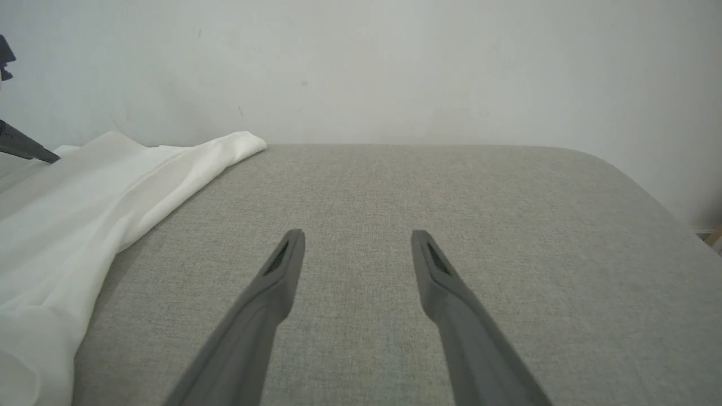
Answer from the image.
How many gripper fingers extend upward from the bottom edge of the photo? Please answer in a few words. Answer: Two gripper fingers
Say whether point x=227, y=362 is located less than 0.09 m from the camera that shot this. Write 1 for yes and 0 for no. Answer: 1
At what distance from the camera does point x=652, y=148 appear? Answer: In this image, the depth of point x=652, y=148 is roughly 0.491 m.
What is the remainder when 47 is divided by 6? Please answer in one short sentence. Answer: The remainder is 5.
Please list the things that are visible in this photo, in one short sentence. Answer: The photo shows a grey fabric-like surface, a white cloth, a pale wall, a pair of grey gripper fingers and dark objects at the left edge.
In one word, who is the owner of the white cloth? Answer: Unknown
